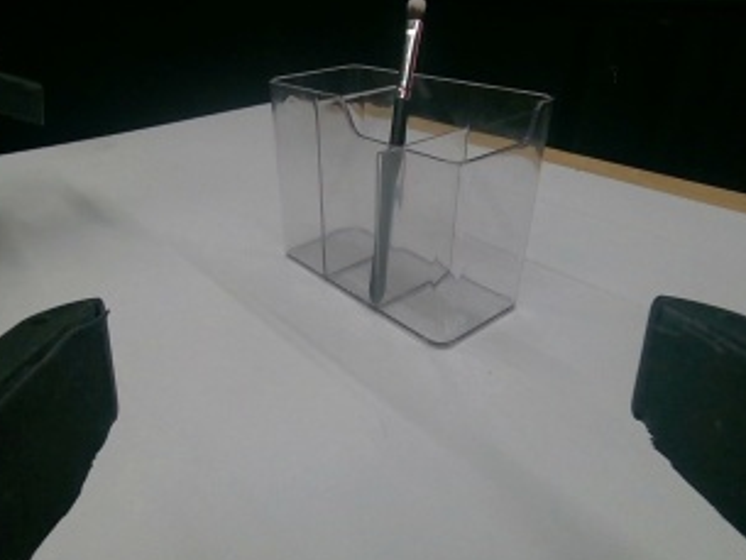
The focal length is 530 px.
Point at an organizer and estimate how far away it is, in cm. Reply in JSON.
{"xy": [409, 196], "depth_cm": 21.7}
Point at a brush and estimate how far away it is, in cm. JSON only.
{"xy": [395, 160], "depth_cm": 21.6}
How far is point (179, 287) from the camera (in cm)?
29.4
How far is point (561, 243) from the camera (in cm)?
32.4
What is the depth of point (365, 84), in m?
0.29
